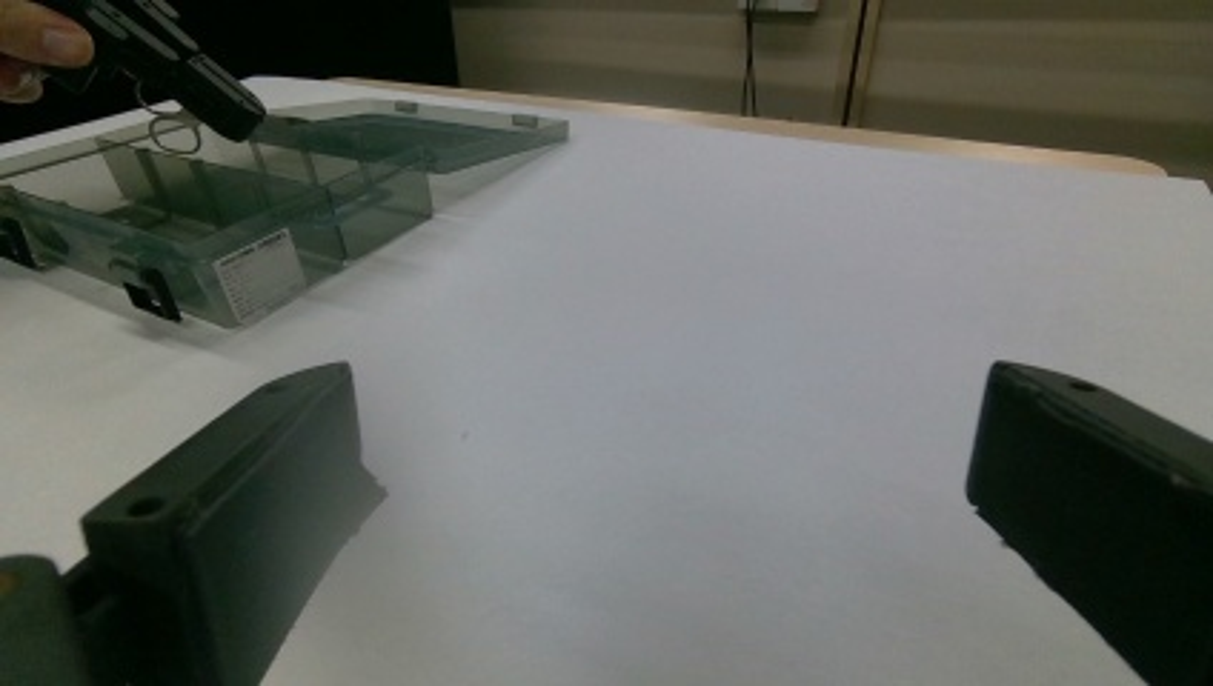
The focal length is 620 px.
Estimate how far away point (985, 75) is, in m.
1.293
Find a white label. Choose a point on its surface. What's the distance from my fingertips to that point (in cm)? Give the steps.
Where the fingertips would meet: pixel (654, 378), depth ≈ 11.2 cm
White label: pixel (258, 272), depth ≈ 25.4 cm
Ahead = object depth - fingertip depth = 25.4 - 11.2 = 14.2 cm
Right of the fingertips ≈ -15.1 cm
Down from the fingertips ≈ -3.5 cm
Straight-line distance = √(ahead² + right² + down²) = √(14.2² + (-15.1)² + (-3.5)²) = 21.0 cm
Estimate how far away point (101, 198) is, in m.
0.360
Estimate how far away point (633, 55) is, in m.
1.560
